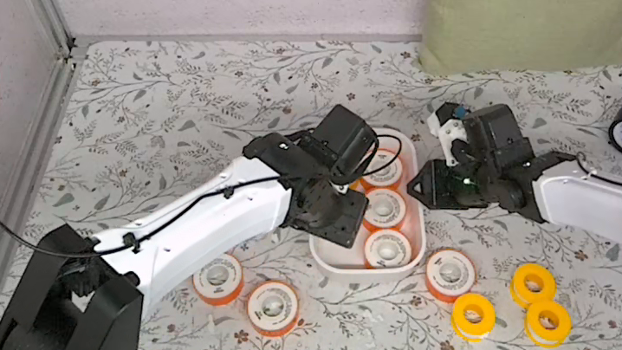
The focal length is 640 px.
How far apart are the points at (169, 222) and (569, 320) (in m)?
0.61
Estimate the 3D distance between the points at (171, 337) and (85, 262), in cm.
44.9
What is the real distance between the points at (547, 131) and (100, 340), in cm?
85.6
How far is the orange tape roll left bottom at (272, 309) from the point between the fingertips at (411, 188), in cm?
26.5
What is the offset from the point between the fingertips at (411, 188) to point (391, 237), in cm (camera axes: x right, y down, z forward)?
-3.1, 7.0, -1.8
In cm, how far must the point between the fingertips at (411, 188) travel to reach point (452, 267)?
12.7
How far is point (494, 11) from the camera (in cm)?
105.8
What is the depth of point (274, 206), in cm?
58.7
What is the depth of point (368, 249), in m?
0.94
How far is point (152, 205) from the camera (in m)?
1.01
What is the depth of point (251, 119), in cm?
111.7
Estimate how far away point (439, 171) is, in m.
0.87
